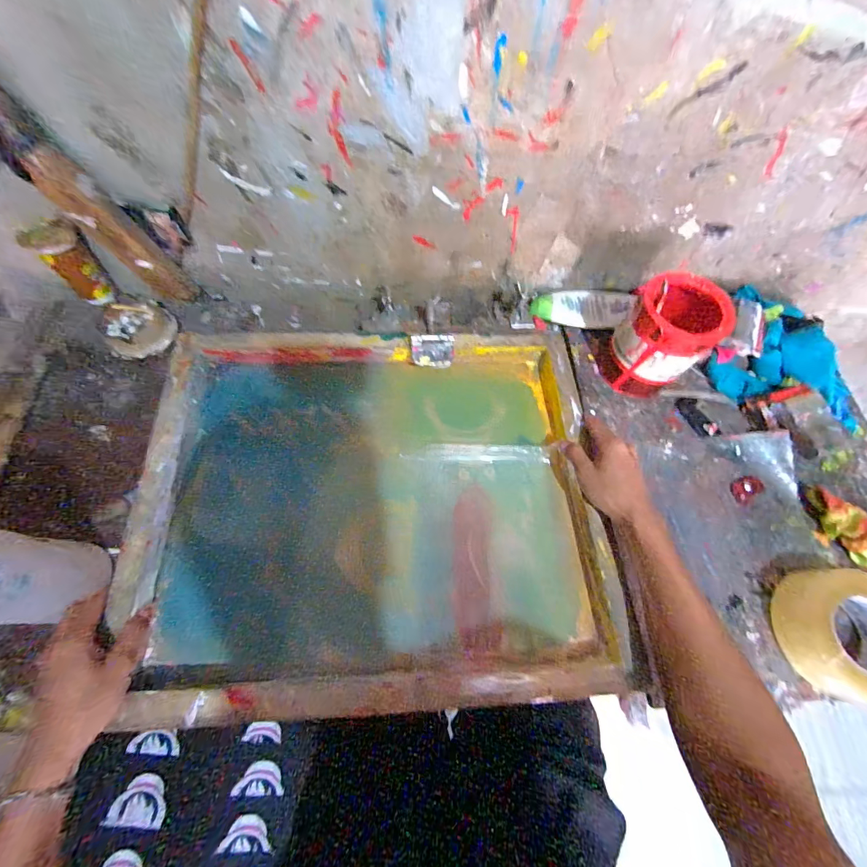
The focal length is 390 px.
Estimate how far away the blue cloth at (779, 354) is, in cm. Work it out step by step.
Opposite edges: (703, 365), (862, 427)
Physical size ≈ 25.7 cm
Apparent size = √((862 - 703)² + (427 - 365)²) = 171 px
Depth = focal length · physical size / apparent size = 390 · 25.7 / 171 = 58.6 cm
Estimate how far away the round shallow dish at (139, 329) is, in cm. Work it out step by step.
Opposite edges: (101, 329), (178, 329)
Physical size ≈ 11.2 cm
Apparent size = 178 - 101 = 77 px
Depth = focal length · physical size / apparent size = 390 · 11.2 / 77 = 56.7 cm
